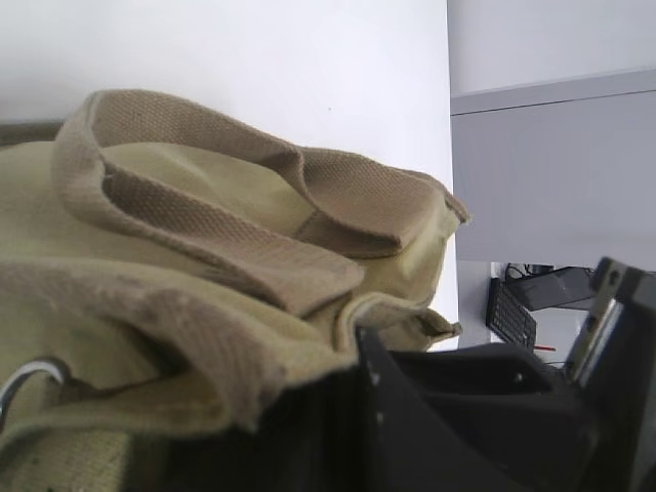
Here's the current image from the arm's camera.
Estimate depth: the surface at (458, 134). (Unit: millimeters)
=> Roughly 1171mm from the viewpoint.
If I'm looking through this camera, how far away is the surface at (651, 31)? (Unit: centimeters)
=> The camera is 57.5cm from the surface at (651, 31).
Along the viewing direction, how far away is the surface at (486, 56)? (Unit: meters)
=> Close to 0.677m.
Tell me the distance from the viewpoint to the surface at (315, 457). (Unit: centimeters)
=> The camera is 6.9cm from the surface at (315, 457).
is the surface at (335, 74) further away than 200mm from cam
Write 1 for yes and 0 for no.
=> 1
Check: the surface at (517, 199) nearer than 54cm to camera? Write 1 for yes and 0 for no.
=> 0
